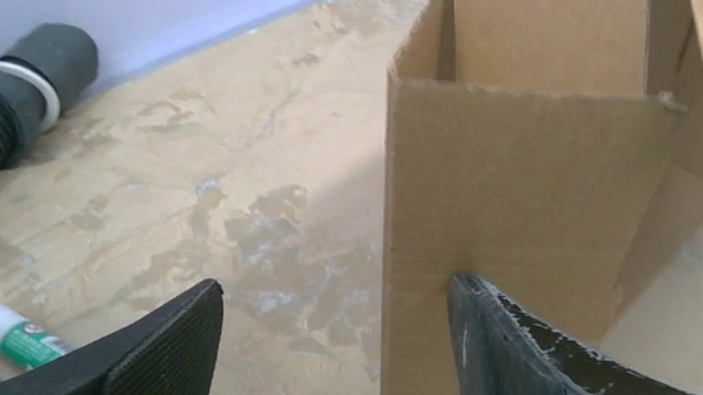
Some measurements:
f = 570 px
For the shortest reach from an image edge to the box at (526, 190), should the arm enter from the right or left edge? right
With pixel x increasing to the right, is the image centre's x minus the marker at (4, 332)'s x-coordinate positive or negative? positive
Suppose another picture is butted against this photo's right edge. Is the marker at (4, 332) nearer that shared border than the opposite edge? no
